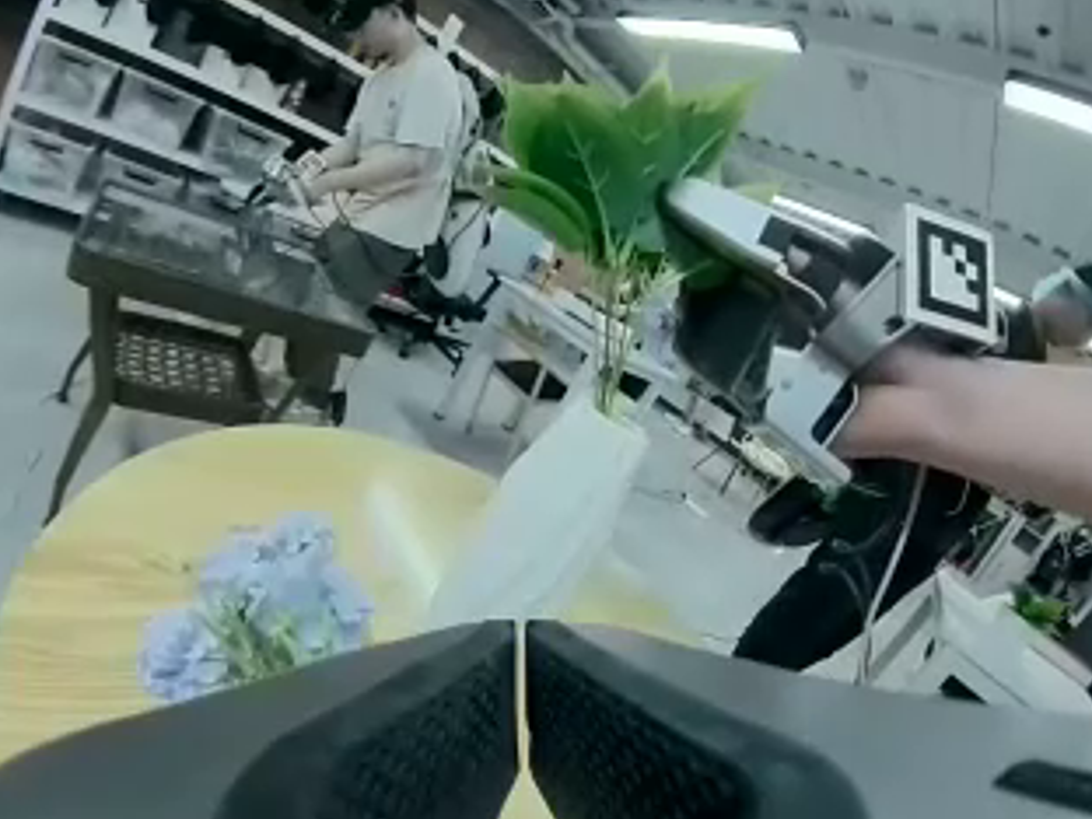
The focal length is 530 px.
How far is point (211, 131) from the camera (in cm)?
239.1
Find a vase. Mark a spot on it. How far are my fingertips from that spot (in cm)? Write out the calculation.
Where the fingertips would meet: at (545, 608), depth ≈ 11.0 cm
Vase: at (565, 512), depth ≈ 26.5 cm
Ahead = object depth − fingertip depth = 26.5 − 11.0 = 15.5 cm
Right of the fingertips ≈ 2.1 cm
Down from the fingertips ≈ 2.2 cm
Straight-line distance = √(ahead² + right² + down²) = √(15.5² + 2.1² + 2.2²) = 15.8 cm
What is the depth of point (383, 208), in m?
1.607
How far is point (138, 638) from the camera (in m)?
0.237
